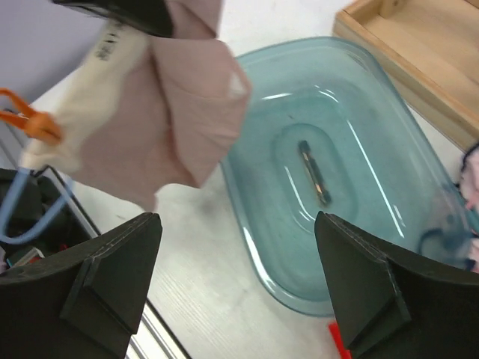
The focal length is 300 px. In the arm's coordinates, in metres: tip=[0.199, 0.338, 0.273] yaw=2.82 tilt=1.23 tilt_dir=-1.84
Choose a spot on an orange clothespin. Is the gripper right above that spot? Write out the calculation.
Orange clothespin: at (37, 123)
Going straight down, the gripper lands at: (257, 254)
Gap right in the image ≈ -0.122 m
Gap up in the image ≈ 0.059 m
Image right, in the arm's axes = (cos(yaw), sin(yaw)) = (cos(2.82), sin(2.82)) = (-0.949, 0.316)
Image up, in the arm's axes = (-sin(yaw), cos(yaw)) = (-0.316, -0.949)
Move = gap right · image right + gap up · image up = -0.122 · (-0.949, 0.316) + 0.059 · (-0.316, -0.949) = (0.097, -0.095) m
Goal = tip + move = (0.199, 0.338) + (0.097, -0.095) = (0.296, 0.243) m
Length of the move = √(0.097² + (-0.095)²) = 0.136 m
Lined up (within 0.02 m)? 0.136 ≥ 0.02, so no
